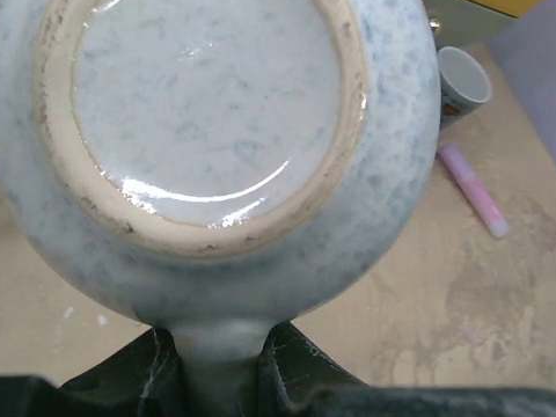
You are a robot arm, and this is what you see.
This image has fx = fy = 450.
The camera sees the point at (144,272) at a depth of 7.9 centimeters.
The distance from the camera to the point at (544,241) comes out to 55.6 centimeters.
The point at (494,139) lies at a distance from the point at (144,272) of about 61.1 centimeters.
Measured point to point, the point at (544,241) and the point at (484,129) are 15.9 centimeters apart.
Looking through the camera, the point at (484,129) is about 59.9 centimeters away.
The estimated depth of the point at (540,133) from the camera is 67.9 centimeters.
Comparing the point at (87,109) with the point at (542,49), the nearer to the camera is the point at (87,109).
